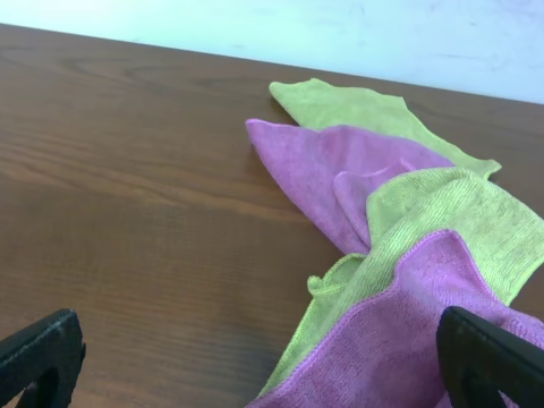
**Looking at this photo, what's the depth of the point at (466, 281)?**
~23.5 cm

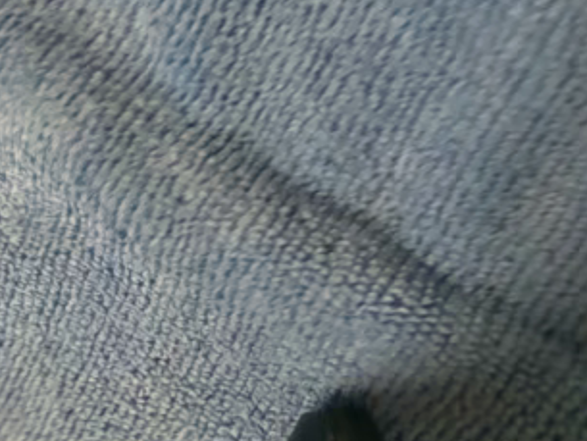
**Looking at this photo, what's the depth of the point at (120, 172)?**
~10.0 cm

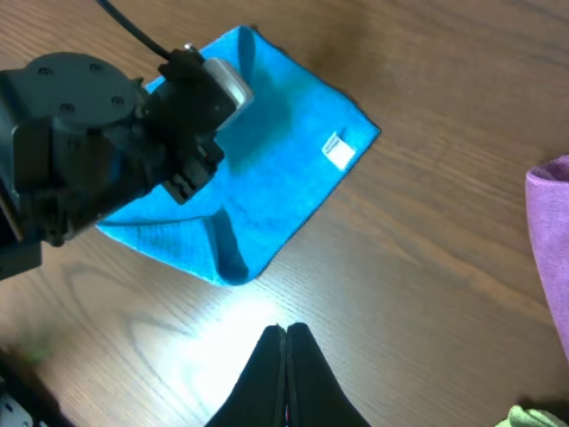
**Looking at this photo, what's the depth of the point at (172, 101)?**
~28.7 cm

